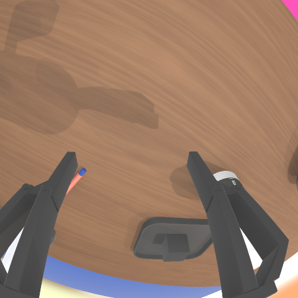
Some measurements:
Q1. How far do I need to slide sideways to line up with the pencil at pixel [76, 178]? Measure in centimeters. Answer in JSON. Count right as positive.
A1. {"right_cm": -7.0}

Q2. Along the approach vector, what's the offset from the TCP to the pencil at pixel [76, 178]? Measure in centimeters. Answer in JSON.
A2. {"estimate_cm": 4.9}

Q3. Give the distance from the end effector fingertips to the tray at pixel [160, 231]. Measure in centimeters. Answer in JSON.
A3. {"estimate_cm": 19.3}

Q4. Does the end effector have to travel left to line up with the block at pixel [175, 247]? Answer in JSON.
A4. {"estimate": false}

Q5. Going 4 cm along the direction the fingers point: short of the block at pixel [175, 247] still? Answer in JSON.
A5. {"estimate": false}

